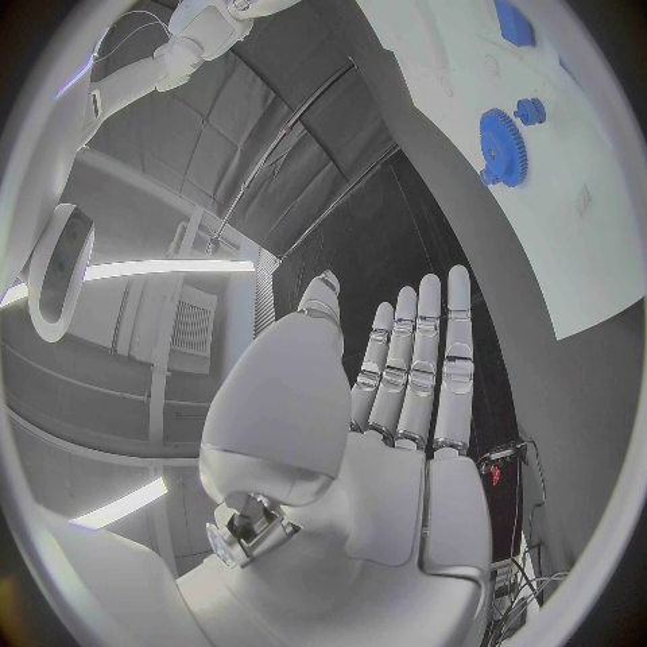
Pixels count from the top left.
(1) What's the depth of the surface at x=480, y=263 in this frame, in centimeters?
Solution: Roughly 29.2 cm
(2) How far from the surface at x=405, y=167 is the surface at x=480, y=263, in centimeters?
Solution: Roughly 74.9 cm
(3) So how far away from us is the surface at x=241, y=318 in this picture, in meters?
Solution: Roughly 1.799 m
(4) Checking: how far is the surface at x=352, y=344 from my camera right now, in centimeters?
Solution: Roughly 86.3 cm
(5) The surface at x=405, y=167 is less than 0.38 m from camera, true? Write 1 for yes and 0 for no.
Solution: 0
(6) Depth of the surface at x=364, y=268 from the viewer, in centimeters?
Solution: Roughly 86.7 cm
